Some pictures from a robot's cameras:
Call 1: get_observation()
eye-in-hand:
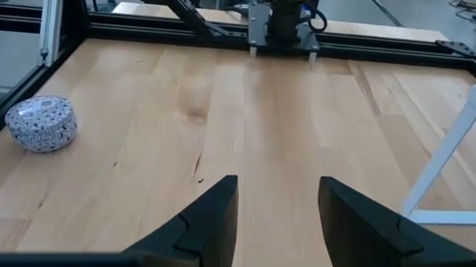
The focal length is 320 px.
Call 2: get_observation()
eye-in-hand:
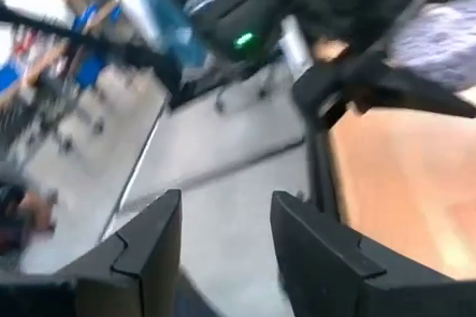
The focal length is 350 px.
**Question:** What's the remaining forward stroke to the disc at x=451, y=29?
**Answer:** 13.5 cm.

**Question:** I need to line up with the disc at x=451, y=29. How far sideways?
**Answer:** 14.9 cm to the right.

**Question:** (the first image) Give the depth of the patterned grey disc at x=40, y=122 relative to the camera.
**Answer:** 31.7 cm.

